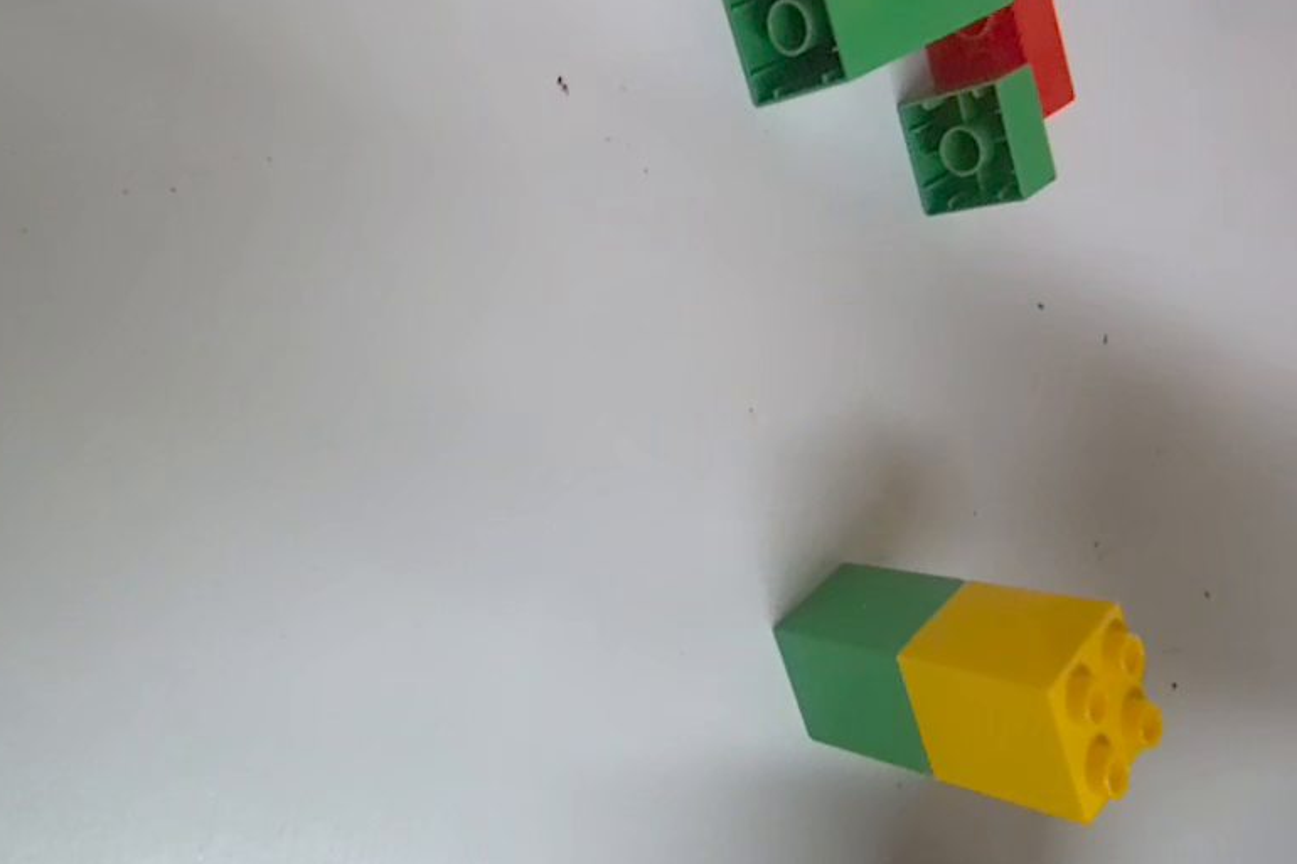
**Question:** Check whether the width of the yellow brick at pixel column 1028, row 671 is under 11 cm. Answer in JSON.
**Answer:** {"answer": true}

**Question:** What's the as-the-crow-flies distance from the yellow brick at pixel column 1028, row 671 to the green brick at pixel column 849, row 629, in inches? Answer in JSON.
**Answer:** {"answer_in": 1.8}

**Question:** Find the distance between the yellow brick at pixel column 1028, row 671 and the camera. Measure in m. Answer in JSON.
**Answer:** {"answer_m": 0.235}

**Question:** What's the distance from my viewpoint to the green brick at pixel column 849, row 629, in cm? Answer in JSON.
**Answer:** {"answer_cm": 26.9}

